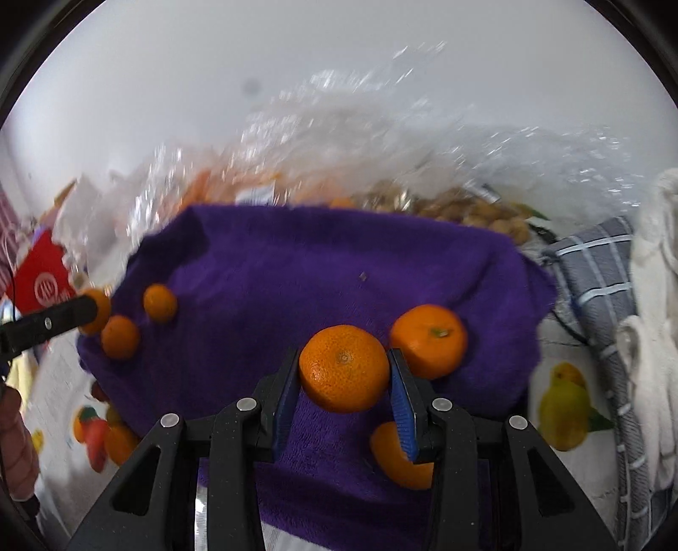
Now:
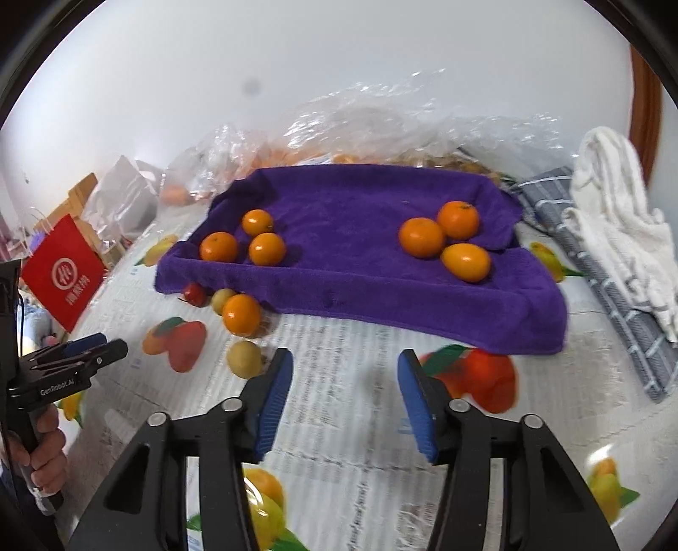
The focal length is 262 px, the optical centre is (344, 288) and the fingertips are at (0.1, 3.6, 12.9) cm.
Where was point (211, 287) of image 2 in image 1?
[109, 393]
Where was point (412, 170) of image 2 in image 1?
[381, 219]
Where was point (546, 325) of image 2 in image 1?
out of view
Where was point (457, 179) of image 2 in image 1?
[456, 238]
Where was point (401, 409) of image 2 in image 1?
out of view
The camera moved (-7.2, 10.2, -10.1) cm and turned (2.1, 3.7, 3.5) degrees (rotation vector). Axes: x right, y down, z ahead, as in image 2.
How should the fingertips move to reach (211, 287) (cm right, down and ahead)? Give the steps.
In image 1: (109, 393)
Lens distortion: too large to triangulate
Depth by eye ≈ 22.2 cm
Right of the camera ≈ -12.4 cm
Down from the camera ≈ -0.1 cm
Offset = (right, down, depth) − fingertips = (-12.4, -0.1, 22.2) − (0.1, 3.6, 12.9) = (-12.5, -3.7, 9.3) cm
Between the fingers? no
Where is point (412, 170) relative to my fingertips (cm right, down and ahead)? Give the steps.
In image 1: (381, 219)
Lens distortion: too large to triangulate
Depth by eye ≈ 29.7 cm
Right of the camera ≈ 8.5 cm
Down from the camera ≈ -14.9 cm
Offset = (right, down, depth) − fingertips = (8.5, -14.9, 29.7) − (0.1, 3.6, 12.9) = (8.4, -18.5, 16.8) cm
Between the fingers? no
